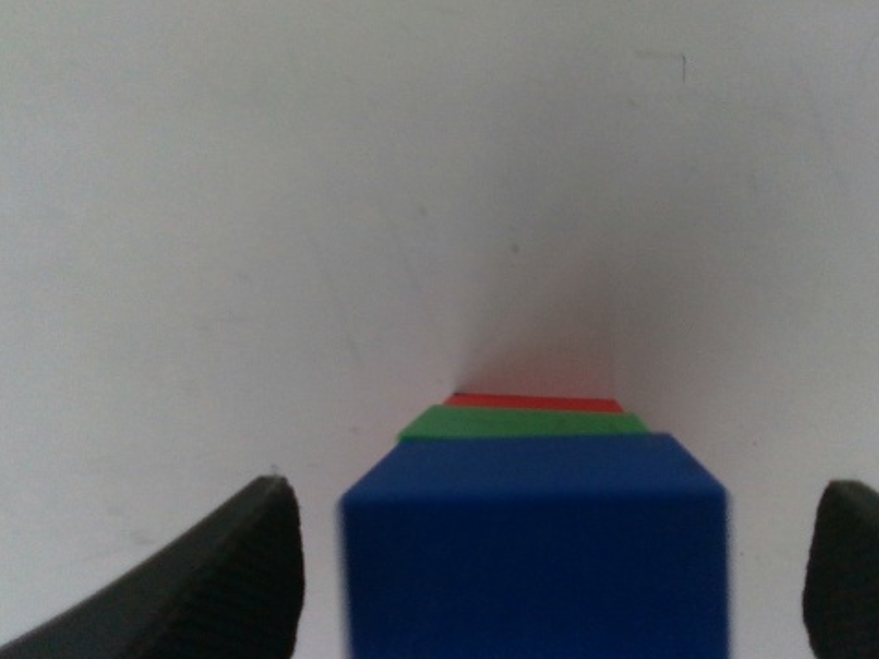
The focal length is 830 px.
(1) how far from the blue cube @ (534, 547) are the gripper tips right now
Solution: About 30 mm
